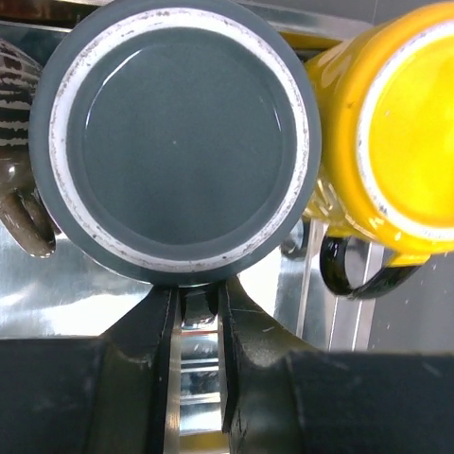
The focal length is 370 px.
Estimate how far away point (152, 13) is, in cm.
9.0
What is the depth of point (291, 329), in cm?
22.7
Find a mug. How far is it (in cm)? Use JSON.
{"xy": [405, 90], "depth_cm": 11.3}
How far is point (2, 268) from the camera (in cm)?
18.4
